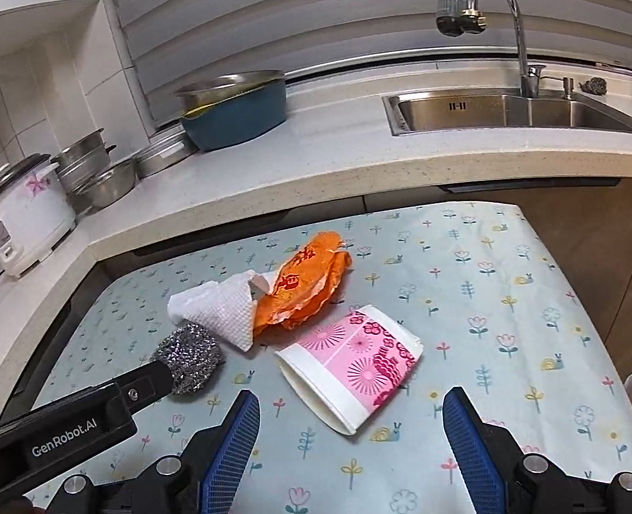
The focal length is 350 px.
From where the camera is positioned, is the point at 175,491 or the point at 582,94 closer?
the point at 175,491

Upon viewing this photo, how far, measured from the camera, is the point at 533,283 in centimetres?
27.4

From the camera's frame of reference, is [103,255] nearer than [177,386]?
No

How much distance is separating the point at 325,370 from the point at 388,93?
2.816ft

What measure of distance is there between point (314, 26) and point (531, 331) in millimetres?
947

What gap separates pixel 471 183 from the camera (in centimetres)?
42.2

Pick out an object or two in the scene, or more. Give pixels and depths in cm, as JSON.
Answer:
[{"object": "pink paper cup", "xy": [349, 368], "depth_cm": 21.9}, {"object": "steel scourer", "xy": [190, 351], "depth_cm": 26.9}, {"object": "paper towel", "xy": [221, 309], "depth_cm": 29.5}, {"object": "orange wrapper", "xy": [305, 286], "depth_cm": 30.7}, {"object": "floral-clothed table", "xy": [517, 326], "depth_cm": 24.3}]

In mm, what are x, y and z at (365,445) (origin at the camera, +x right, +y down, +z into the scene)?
(31, 123, 202)

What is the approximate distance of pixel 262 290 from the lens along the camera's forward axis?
0.297 meters

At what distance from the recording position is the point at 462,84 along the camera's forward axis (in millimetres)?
816

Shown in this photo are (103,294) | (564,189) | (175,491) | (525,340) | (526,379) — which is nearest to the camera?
(175,491)

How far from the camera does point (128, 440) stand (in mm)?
257

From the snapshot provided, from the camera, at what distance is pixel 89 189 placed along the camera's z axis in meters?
0.713

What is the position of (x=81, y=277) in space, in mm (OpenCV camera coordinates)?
(-426, 19, 524)

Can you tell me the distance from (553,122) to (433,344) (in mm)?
815

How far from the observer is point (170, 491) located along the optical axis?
6.3 centimetres

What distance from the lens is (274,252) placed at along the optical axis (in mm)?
443

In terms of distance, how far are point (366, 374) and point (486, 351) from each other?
0.099 metres
